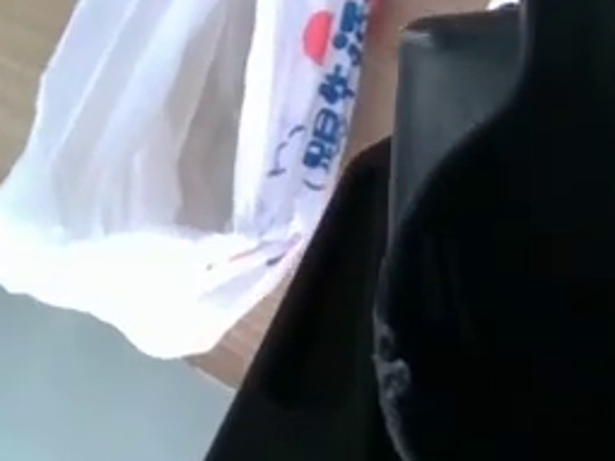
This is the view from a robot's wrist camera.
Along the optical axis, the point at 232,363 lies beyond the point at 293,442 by 402 millimeters.
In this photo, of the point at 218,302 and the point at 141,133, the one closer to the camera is the point at 218,302.
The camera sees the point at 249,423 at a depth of 83 millimeters.
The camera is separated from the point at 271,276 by 444 millimeters.
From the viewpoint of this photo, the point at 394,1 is 473 millimeters away.
